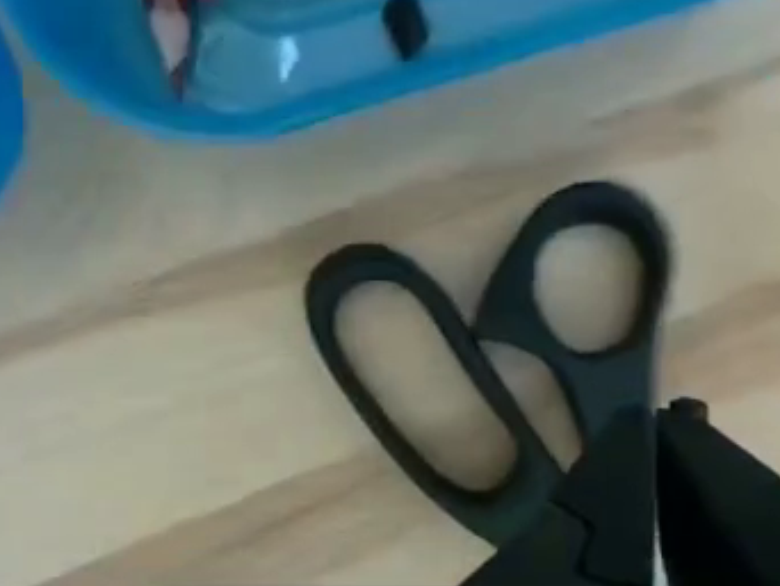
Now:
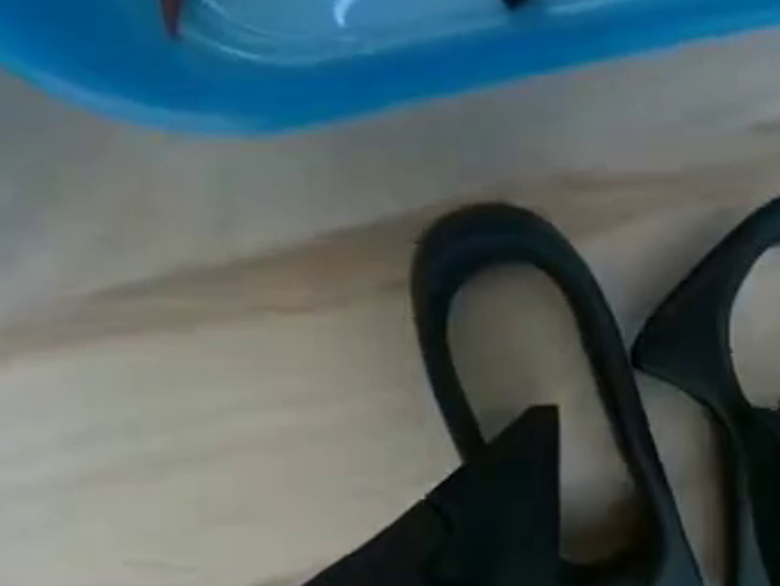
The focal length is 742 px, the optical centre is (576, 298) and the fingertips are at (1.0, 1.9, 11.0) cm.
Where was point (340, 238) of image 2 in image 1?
[292, 235]
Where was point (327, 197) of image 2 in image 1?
[287, 195]
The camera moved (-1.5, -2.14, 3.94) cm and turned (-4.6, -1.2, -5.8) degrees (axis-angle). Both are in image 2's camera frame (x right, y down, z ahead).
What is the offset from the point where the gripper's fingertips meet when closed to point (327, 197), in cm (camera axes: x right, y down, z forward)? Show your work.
Same point in image 1: (287, 195)
Lens distortion: small
Corrected for the turn = (287, 195) rotated by (4.6, 1.2, 5.8) degrees = (315, 106)
Shift in y = 106 - 197 = -91 px
Pixels from centre = 106 - 298 = -192 px
Depth = (focal length * move down - pixels from centre * move ahead) / shift = (742 * (-2.14) - (-192) * 3.94) / (-91) = (-1587.88 - (-756.48)) / (-91) = -831.4 / (-91) = 9.1 cm
Right of the camera = (x - centre x) * depth / focal length = (327 - 576) * 9.1 / 742 = -3.1 cm
Down from the camera = (y - centre y) * depth / focal length = (197 - 298) * 9.1 / 742 = -1.2 cm
Offset = (right, down, depth) - fingertips = (-3.1, -1.2, 9.1) - (1.0, 1.9, 11.0) = (-4.1, -3.1, -1.9) cm
If I closed now, would that point be between the fingertips? no
